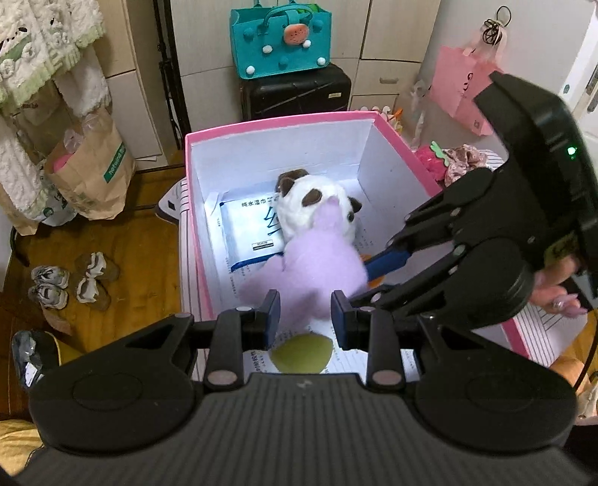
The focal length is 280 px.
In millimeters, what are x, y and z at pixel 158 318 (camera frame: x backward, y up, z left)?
(-885, -270, 495)

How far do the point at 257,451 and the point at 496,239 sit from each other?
0.478 ft

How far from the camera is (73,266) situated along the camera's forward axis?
92.7 cm

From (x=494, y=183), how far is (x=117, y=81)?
119.2 centimetres

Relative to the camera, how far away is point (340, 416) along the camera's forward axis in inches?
1.87

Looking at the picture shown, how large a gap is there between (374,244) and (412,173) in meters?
0.097

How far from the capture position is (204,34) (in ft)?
2.253

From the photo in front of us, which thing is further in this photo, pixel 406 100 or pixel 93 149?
pixel 406 100

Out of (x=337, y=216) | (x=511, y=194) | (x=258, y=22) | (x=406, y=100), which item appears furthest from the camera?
(x=406, y=100)

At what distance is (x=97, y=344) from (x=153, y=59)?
3.735 feet

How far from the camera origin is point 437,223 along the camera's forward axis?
0.179 m

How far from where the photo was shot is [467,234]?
0.147m

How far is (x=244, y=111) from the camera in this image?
2.758 ft

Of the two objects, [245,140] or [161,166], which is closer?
[245,140]

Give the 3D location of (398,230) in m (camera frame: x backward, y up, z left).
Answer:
(-0.303, 0.014, -0.111)

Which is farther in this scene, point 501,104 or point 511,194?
point 511,194

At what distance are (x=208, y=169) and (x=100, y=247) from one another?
1.050 metres

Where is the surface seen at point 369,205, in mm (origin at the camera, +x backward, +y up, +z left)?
(-345, 47, -89)

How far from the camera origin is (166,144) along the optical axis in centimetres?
116.6

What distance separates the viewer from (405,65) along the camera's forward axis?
3.335 feet

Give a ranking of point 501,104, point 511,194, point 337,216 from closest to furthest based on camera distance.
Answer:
point 501,104 → point 511,194 → point 337,216

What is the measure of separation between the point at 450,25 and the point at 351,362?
1279mm

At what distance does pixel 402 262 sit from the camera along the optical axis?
20.8cm
